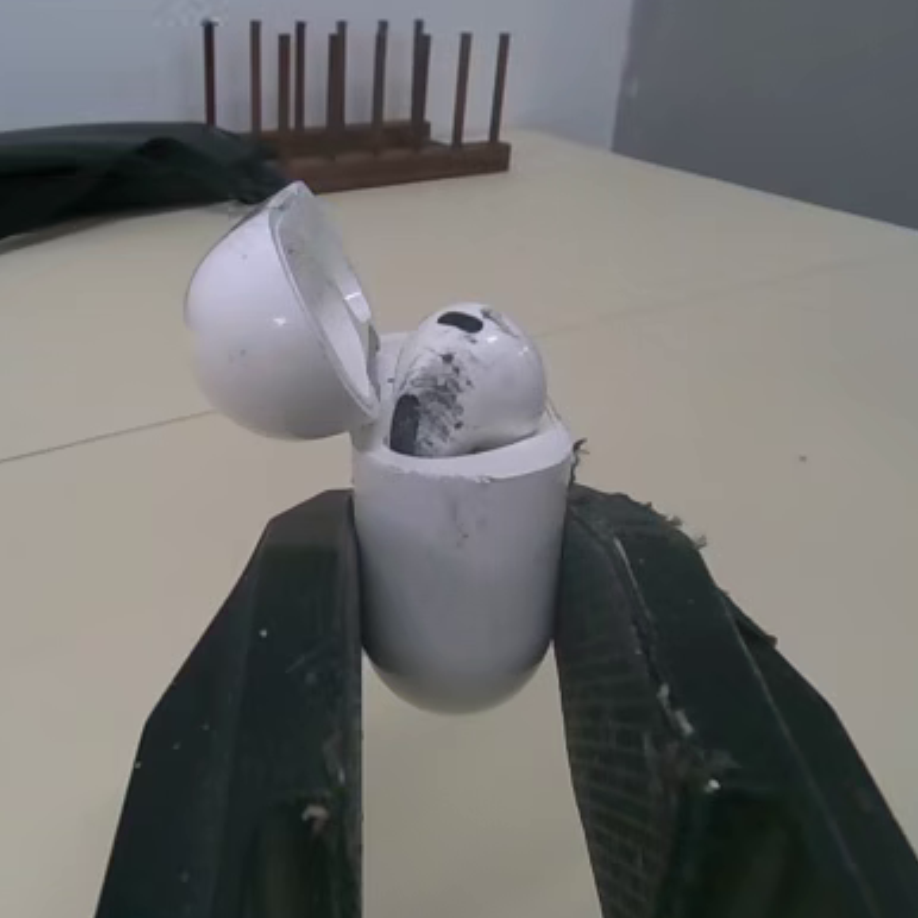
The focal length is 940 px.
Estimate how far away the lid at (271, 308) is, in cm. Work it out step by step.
True size ~ 2.0 cm
Edge pixels: (243, 221), (314, 435)
Size in pixels = sqrt((314 - 243)**2 + (435 - 221)**2) = 225 px
Depth = focal length * true size / size in pixels = 940 * 2.0 / 225 = 8.4 cm
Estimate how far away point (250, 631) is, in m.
0.07
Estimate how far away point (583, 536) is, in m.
0.08
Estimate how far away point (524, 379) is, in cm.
8.2
